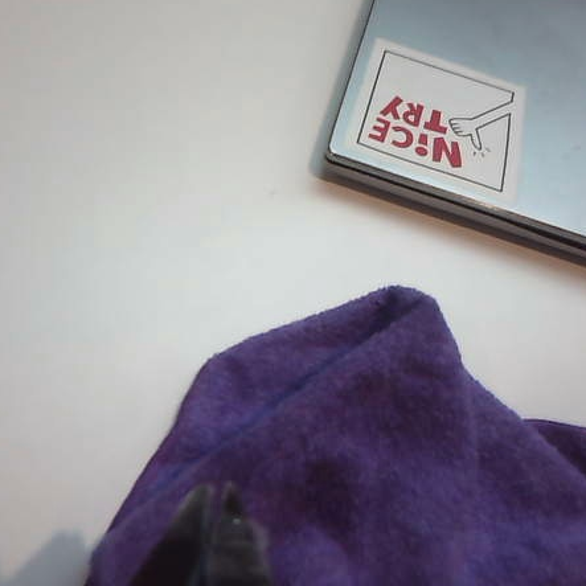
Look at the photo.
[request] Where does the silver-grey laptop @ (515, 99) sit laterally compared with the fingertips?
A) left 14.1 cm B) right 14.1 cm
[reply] B
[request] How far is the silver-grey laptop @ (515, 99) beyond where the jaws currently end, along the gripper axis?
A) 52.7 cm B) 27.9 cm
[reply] B
